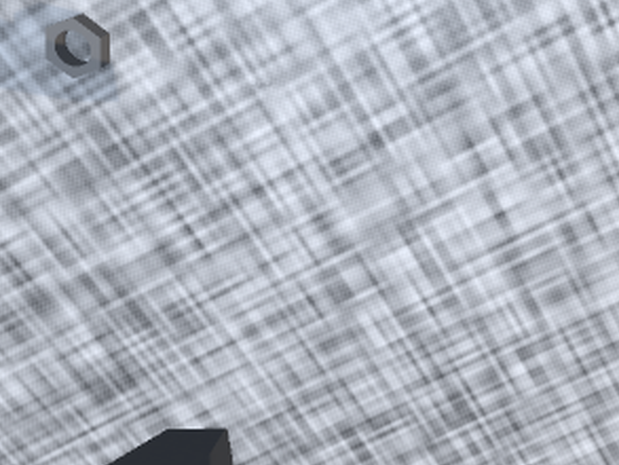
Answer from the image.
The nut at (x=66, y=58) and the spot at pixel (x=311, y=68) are 44 mm apart.
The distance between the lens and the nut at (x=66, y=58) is 196 mm.
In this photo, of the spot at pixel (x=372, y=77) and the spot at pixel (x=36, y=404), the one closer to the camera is the spot at pixel (x=372, y=77).
